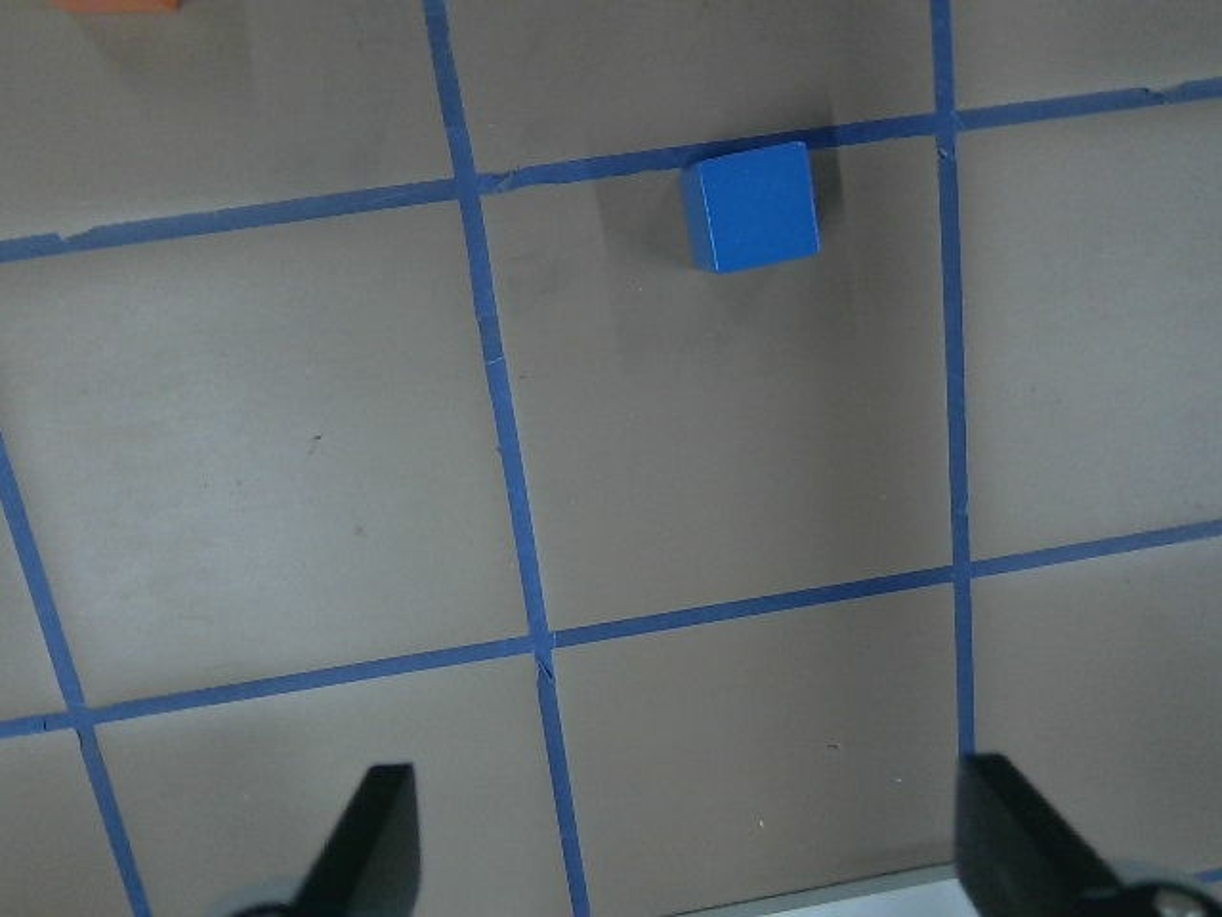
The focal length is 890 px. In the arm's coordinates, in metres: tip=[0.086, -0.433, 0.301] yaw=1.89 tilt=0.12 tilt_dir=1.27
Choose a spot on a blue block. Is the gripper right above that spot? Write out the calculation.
Blue block: pixel (749, 201)
Spot straight below the gripper: (583, 471)
Error right in the image: about 0.075 m
Error up in the image: about 0.129 m
Image right, in the arm's axes = (cos(yaw), sin(yaw)) = (cos(1.89), sin(1.89)) = (-0.314, 0.949)
Image up, in the arm's axes = (-sin(yaw), cos(yaw)) = (-0.949, -0.314)
Move = error right * image right + error up * image up = 0.075 * (-0.314, 0.949) + 0.129 * (-0.949, -0.314) = (-0.146, 0.031) m
Goal = tip + move = (0.086, -0.433) + (-0.146, 0.031) = (-0.060, -0.402) m
Length of the move = sqrt((-0.146)^2 + 0.031^2) = 0.149 m
Lined up (within 0.02 m)? 0.149 >= 0.02, so no
